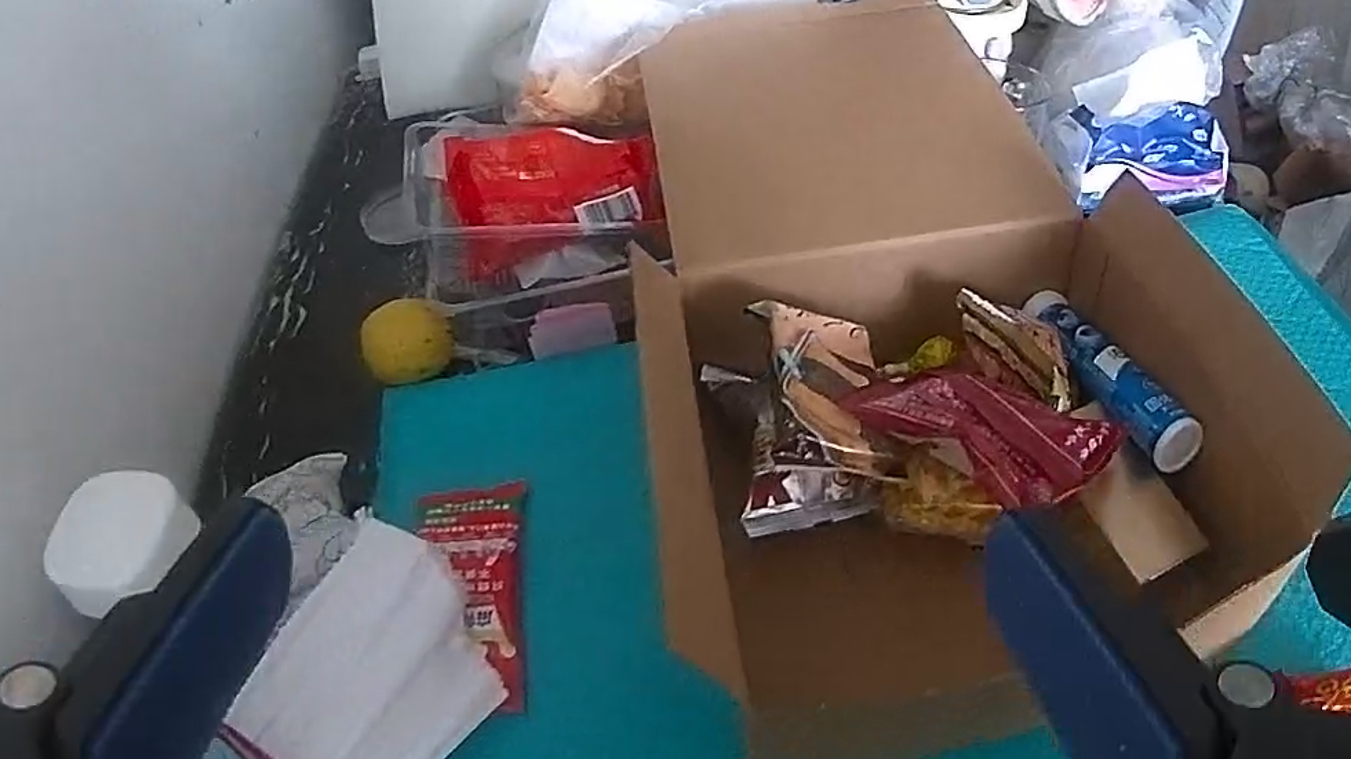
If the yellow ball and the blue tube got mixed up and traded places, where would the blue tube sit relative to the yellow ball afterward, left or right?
Left
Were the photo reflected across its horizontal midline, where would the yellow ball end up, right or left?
Left
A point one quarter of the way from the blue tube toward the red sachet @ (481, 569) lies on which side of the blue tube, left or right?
Left
